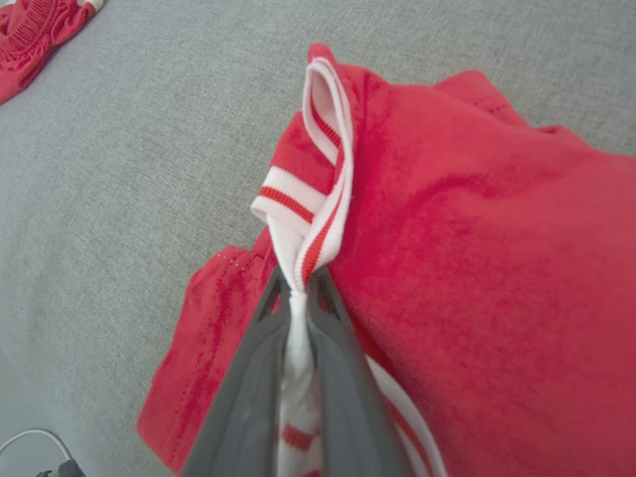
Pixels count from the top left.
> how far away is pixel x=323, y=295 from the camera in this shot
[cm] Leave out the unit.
9.1
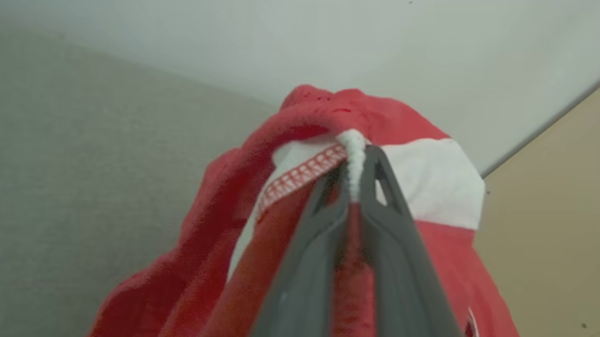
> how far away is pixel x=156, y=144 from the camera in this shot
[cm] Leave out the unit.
33.7
